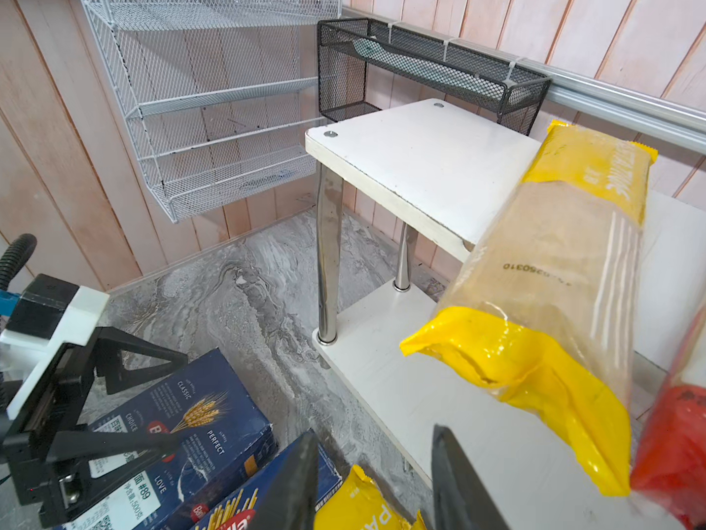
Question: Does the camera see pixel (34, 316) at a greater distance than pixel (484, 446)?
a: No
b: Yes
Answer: a

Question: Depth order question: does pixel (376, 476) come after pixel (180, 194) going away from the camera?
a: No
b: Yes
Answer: a

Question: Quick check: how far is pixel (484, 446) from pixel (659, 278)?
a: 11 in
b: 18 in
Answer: a

